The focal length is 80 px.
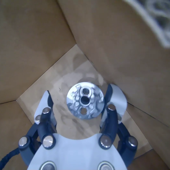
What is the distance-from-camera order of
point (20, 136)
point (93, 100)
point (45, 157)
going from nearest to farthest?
point (45, 157) < point (93, 100) < point (20, 136)

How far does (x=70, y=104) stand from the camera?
0.407 feet

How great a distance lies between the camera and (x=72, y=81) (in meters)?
0.178

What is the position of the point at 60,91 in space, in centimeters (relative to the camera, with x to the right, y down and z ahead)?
(-5.8, 1.8, 18.3)

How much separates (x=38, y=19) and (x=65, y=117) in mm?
186

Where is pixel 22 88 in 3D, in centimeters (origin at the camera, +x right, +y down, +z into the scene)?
(-15.2, 1.1, 17.7)

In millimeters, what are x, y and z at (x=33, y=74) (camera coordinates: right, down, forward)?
(-111, -22, 162)

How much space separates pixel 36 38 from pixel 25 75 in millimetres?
86

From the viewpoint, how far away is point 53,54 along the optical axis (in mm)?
152

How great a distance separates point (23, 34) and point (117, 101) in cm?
13.4

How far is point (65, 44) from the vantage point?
0.497 feet

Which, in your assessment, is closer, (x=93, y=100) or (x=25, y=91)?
(x=93, y=100)

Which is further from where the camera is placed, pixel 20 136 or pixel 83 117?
pixel 20 136

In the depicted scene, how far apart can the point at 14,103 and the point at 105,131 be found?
248mm

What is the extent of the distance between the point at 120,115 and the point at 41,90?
0.599 ft

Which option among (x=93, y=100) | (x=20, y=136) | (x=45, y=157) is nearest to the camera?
(x=45, y=157)

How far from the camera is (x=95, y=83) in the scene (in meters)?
0.172

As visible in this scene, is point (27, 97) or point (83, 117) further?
point (27, 97)

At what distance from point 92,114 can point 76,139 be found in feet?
0.362

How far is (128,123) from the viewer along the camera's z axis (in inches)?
6.64

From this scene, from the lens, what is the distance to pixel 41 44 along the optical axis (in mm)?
112

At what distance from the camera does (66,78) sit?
0.589ft

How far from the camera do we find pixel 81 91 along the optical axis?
0.403ft
